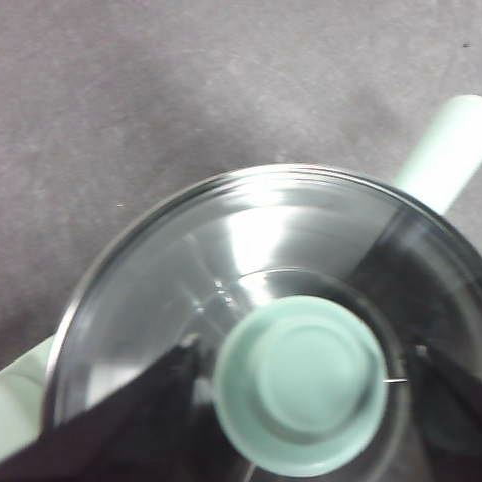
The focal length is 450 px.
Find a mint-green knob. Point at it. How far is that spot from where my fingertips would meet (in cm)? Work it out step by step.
Where the fingertips would meet: at (305, 350), depth ≈ 12.3 cm
Mint-green knob: at (299, 399), depth ≈ 11.3 cm
Ahead = object depth − fingertip depth = 11.3 − 12.3 = -1.0 cm
Right of the fingertips ≈ -0.2 cm
Down from the fingertips ≈ 0.9 cm
Straight-line distance = √(ahead² + right² + down²) = √((-1.0)² + (-0.2)² + 0.9²) = 1.4 cm
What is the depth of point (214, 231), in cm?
17.4
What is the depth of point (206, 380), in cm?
14.4
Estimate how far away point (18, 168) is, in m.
0.323
